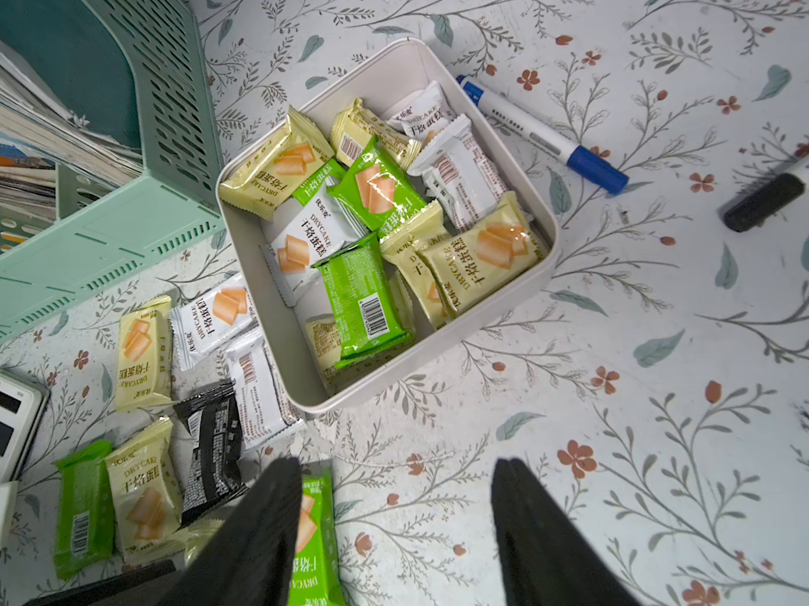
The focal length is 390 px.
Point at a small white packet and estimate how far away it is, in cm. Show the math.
Pixel: (217, 316)
Opposite edges: (197, 297), (223, 343)
Size in pixels = sqrt((223 - 197)^2 + (343 - 297)^2) = 53 px
True size: about 4.2 cm
Distance from the camera = focal length * true size / size in pixels = 390 * 4.2 / 53 = 30.9 cm
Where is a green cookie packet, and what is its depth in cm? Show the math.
Pixel: (376, 191)
Opposite edges: (352, 165), (411, 216)
Size in pixels = sqrt((411 - 352)^2 + (216 - 165)^2) = 78 px
True size: about 5.4 cm
Distance from the camera = focal length * true size / size in pixels = 390 * 5.4 / 78 = 27.0 cm
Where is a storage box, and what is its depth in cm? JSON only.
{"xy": [403, 67], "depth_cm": 29.9}
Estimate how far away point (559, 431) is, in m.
0.237
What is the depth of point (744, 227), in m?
0.229
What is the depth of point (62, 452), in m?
0.338
